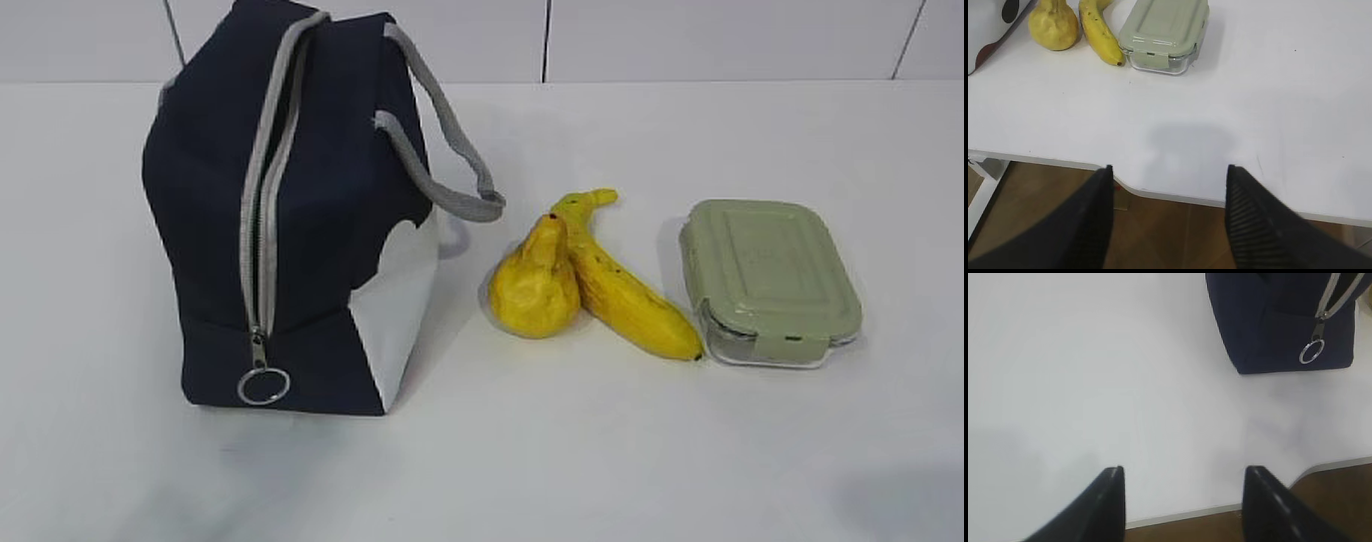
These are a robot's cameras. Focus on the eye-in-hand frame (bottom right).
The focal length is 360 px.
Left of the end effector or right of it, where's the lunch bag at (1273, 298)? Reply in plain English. I'm going with right.
